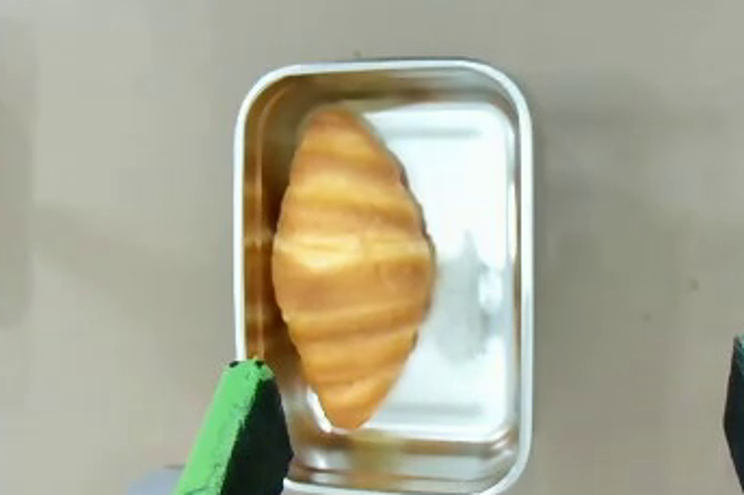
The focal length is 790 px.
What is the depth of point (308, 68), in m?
0.322
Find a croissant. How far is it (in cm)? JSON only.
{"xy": [353, 253], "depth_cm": 32.8}
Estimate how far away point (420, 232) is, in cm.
35.2
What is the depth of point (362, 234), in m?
0.332
